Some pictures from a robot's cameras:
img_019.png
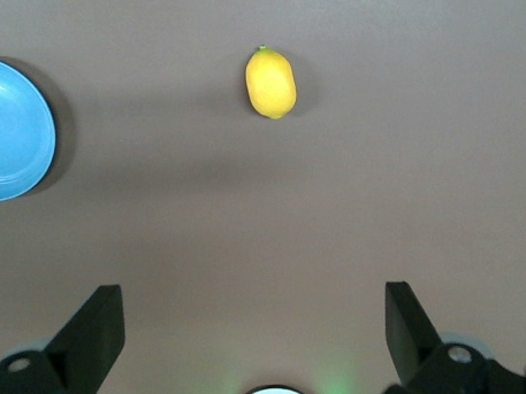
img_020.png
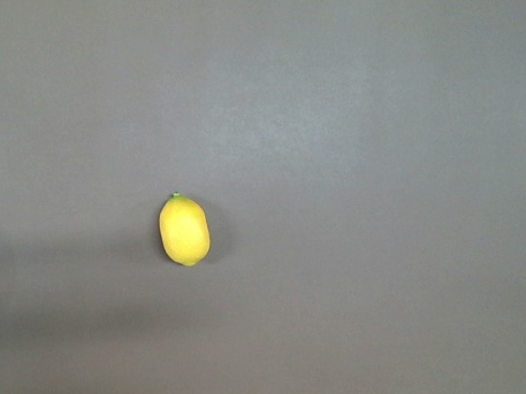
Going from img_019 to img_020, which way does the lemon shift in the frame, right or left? left
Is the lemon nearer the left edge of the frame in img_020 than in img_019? yes
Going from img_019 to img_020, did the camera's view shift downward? no
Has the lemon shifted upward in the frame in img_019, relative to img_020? yes
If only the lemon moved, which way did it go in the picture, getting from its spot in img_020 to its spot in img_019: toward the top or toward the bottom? toward the top
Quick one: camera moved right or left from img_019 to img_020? right
